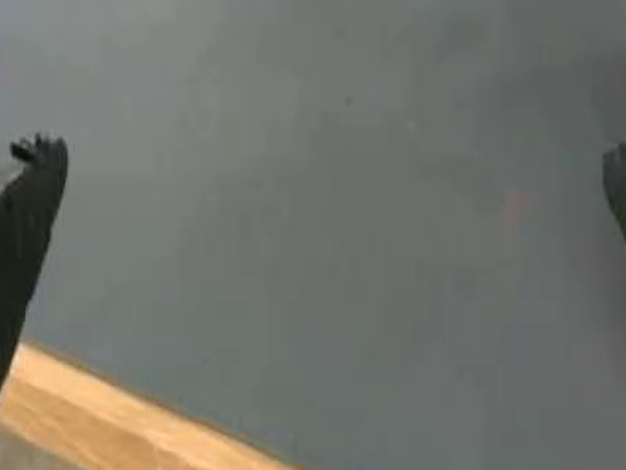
**Question:** which of the spot at 339,394 and the spot at 240,68 does the camera see from farther away
(a) the spot at 339,394
(b) the spot at 240,68
**Answer:** (b)

**Question:** How far off is the spot at 330,98 from whoever took this picture?
(a) 126.1 centimetres
(b) 34.0 centimetres
(c) 65.5 centimetres
**Answer:** (b)

**Question:** Camera-to-spot at 378,321 range?
(a) 41.9 centimetres
(b) 12.4 centimetres
(c) 22.8 centimetres
(d) 6.8 centimetres
**Answer:** (c)

**Question:** Please determine how far apart the spot at 550,136 and the spot at 339,394 are.
(a) 10.3 centimetres
(b) 46.9 centimetres
(c) 17.0 centimetres
(d) 28.3 centimetres
**Answer:** (c)

**Question:** Which one is less deep in the scene, the spot at 550,136 or the spot at 499,421?
(a) the spot at 550,136
(b) the spot at 499,421
**Answer:** (b)

**Question:** Can you tell how far the spot at 609,365 is from the camera?
(a) 95.6 centimetres
(b) 35.6 centimetres
(c) 58.3 centimetres
(d) 21.7 centimetres
**Answer:** (d)

